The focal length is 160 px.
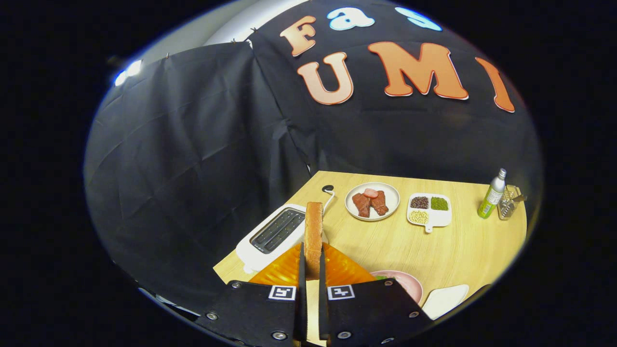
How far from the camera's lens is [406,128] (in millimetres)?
564

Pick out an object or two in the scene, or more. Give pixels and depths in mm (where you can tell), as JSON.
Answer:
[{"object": "pink plate", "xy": [408, 285]}, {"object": "green bottle", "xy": [491, 195]}, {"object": "glass holder", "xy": [508, 202]}, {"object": "white tray", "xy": [446, 300]}, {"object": "toaster", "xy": [275, 235], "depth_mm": 320}, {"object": "counter", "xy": [385, 240], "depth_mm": 386}]

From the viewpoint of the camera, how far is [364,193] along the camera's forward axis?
0.55m

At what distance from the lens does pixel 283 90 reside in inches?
33.44

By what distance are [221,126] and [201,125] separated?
0.12 meters

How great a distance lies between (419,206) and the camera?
428 mm

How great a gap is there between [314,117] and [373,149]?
1.353ft

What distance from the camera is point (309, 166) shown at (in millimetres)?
1137

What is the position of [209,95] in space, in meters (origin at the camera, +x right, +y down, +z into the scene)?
(-0.564, -0.526, 0.599)

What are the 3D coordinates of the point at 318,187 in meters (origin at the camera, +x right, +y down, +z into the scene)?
(0.025, 0.042, 0.740)

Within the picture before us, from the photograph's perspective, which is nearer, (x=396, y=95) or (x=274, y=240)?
(x=274, y=240)

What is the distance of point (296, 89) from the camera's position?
0.80 meters

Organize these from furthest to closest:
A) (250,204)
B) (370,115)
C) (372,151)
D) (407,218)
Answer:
(250,204)
(372,151)
(370,115)
(407,218)

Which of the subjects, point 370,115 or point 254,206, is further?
point 254,206

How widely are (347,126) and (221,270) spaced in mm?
941

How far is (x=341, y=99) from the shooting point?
0.69m

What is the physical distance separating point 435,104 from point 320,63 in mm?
588

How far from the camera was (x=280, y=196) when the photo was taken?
1070 millimetres
